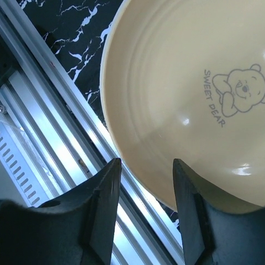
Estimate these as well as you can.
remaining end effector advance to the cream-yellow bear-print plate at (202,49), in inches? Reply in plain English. The fingertips would draw level with the cream-yellow bear-print plate at (202,49) after a forward move of 3 inches.
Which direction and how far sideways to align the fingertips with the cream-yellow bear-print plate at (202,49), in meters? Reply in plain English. The lateral move that lines the hand up with the cream-yellow bear-print plate at (202,49) is 0.04 meters right.
